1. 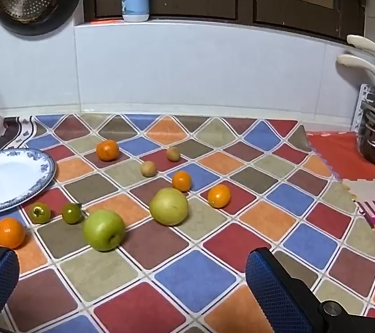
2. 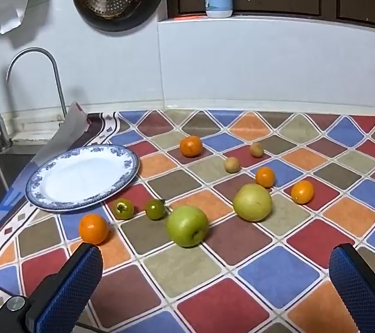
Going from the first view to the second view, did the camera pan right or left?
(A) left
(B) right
(A)
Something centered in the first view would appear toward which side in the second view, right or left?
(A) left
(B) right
(B)
